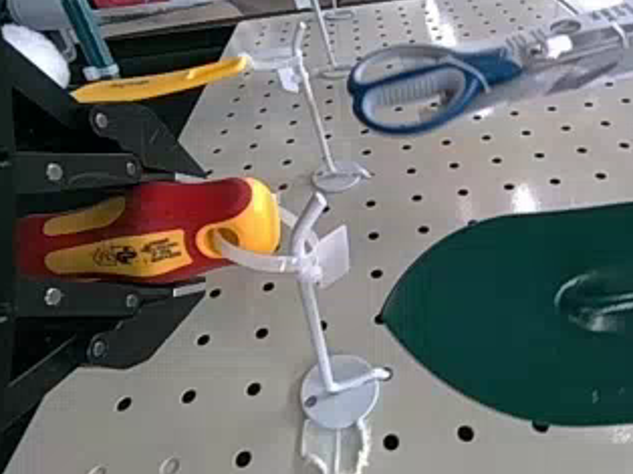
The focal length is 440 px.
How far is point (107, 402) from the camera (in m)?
0.19
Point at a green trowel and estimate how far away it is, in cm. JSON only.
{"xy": [593, 315], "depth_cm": 11.4}
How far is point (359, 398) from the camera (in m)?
0.18
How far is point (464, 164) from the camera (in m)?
0.30
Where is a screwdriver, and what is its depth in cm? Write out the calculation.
Location: (164, 232)
Opposite edges: (146, 182), (151, 281)
Apparent span = sqrt((151 - 146)**2 + (281 - 182)**2) = 99 px
Real span ~ 2.8 cm
Distance from the camera = focal length * real span / apparent span = 440 * 2.8 / 99 = 12.4 cm
